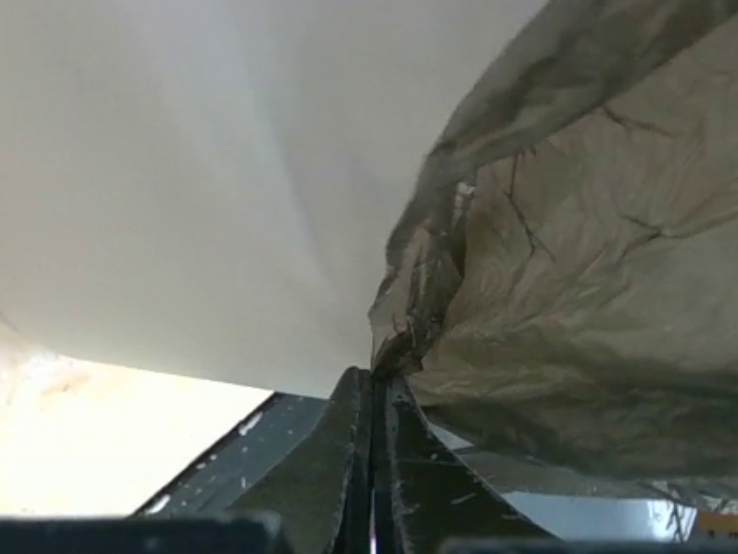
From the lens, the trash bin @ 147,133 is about 175 millimeters away.
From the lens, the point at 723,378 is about 121 millimeters away.
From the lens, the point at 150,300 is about 215 millimeters away.
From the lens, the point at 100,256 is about 215 millimeters away.
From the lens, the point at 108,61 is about 169 millimeters away.
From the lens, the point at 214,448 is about 359 millimeters away.
